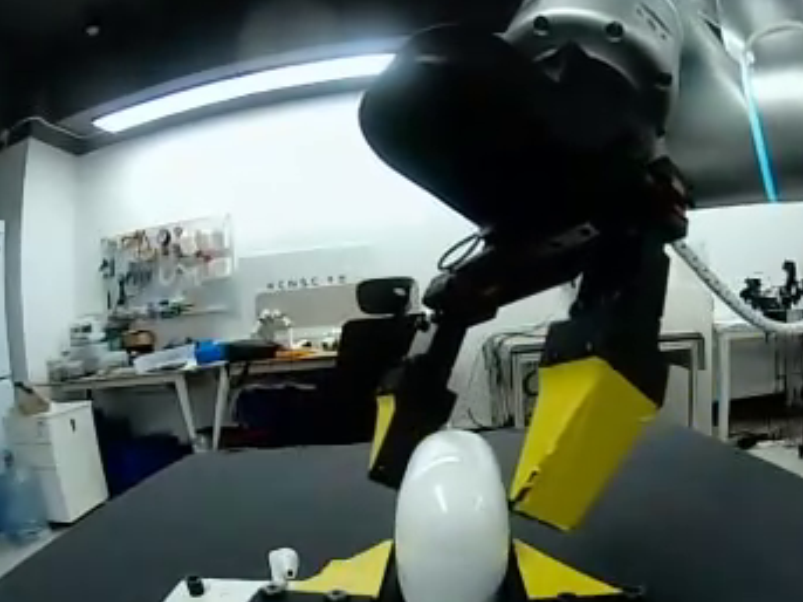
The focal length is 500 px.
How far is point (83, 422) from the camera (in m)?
2.14
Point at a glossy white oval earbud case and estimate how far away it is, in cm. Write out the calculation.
Location: (450, 507)
Endpoints: (396, 548), (509, 548)
Size in pixels = 509 - 396 = 113 px
Physical size ≈ 2.7 cm
Distance = focal length · physical size / size in pixels = 500 · 2.7 / 113 = 11.9 cm
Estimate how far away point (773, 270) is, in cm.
306.4
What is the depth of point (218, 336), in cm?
297.6
